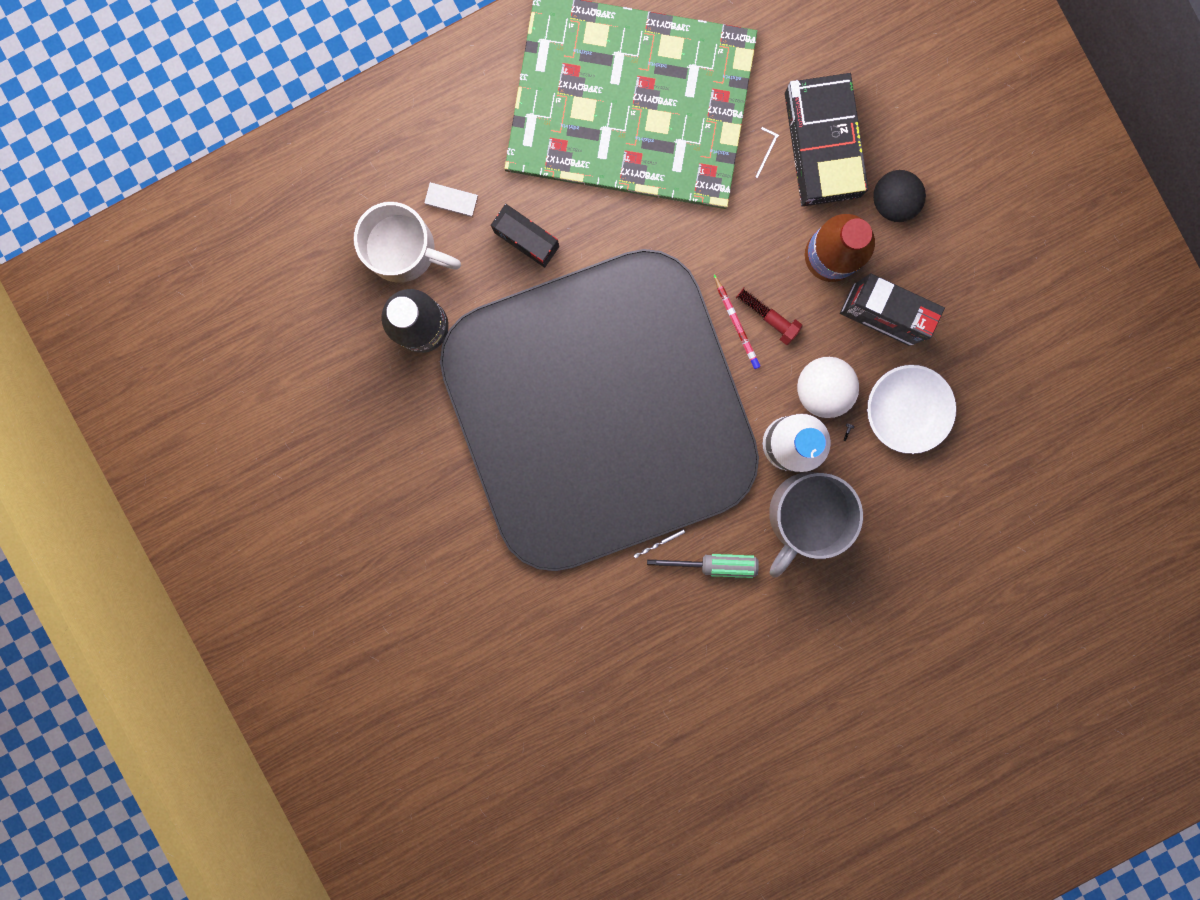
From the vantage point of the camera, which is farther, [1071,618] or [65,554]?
[1071,618]

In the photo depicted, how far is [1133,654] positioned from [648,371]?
0.620 metres

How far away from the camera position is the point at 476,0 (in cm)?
294.7

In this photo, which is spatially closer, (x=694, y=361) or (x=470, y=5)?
(x=694, y=361)

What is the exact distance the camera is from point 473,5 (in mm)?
2947

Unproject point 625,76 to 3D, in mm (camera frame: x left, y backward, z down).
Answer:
(-28, -2320, -408)

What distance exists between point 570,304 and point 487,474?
209mm

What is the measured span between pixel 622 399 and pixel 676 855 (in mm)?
507

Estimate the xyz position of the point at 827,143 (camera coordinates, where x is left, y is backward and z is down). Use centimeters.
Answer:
(-24.3, -227.0, -32.8)

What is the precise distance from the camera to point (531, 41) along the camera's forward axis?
232.0cm

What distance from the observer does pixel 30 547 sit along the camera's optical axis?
6.303ft

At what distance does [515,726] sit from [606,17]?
30.89 inches

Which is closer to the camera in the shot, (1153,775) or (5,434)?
(5,434)

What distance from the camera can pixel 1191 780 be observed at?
2344mm

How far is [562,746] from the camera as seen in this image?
2.344 metres

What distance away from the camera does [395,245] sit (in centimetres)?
234.1

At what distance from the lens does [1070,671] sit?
2.345m
